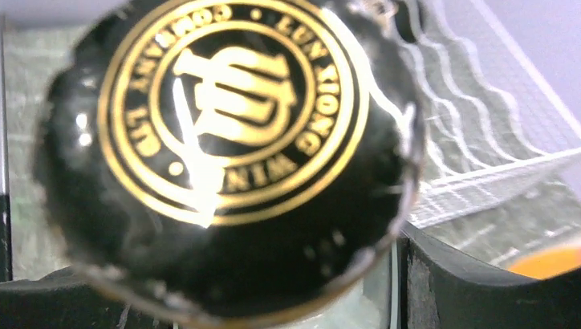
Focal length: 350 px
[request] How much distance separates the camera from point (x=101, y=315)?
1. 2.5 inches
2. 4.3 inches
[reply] 1
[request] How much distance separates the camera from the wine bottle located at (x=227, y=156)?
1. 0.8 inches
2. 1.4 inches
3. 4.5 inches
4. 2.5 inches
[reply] 4
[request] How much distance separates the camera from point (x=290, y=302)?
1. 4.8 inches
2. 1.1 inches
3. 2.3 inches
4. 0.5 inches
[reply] 3
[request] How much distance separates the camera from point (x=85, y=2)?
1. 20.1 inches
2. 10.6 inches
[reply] 1
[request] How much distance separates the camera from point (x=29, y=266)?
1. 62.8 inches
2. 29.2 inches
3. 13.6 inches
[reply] 3
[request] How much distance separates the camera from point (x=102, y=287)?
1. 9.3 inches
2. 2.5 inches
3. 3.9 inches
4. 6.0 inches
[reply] 2
